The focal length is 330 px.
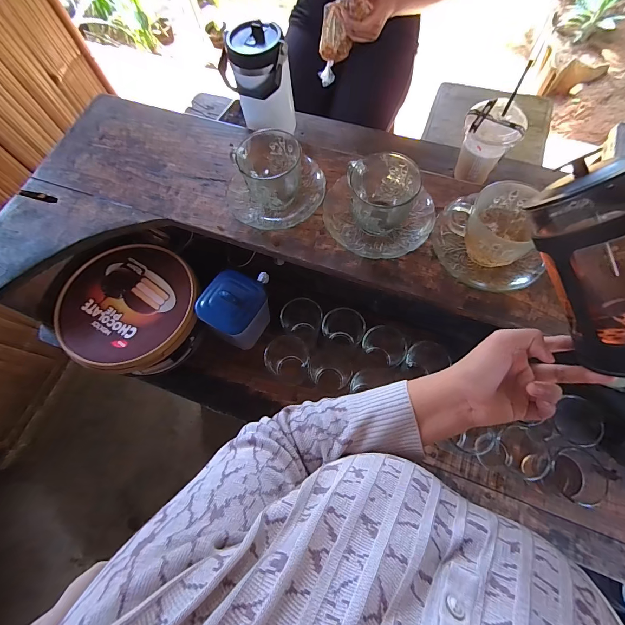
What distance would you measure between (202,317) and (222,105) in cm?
58.4

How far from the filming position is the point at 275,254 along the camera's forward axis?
0.440 metres

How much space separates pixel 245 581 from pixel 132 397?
4.193 feet

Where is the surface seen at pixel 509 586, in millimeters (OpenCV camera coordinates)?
(133, 184, 222)

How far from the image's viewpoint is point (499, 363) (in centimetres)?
29.5

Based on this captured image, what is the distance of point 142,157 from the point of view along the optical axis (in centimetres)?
51.3

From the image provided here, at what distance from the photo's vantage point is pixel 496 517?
0.918ft

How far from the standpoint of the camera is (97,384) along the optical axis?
1.465 m

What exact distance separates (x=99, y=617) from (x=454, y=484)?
1.376 feet

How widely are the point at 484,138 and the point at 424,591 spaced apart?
595 millimetres

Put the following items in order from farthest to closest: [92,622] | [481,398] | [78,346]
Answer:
[78,346]
[481,398]
[92,622]

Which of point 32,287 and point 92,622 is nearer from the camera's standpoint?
point 92,622

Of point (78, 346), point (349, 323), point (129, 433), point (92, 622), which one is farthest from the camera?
point (129, 433)

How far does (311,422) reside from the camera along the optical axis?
343 mm

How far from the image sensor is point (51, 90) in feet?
3.356

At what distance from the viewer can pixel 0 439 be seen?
3.751 feet

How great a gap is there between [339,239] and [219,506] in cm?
31.5

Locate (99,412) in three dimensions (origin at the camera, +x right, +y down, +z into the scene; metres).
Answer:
(-0.809, 0.381, 1.252)

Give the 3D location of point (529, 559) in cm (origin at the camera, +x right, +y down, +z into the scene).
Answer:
(16.0, 18.1, 24.2)

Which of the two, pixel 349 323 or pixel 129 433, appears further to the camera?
pixel 129 433

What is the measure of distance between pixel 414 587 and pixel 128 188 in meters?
0.568

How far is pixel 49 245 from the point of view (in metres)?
0.452
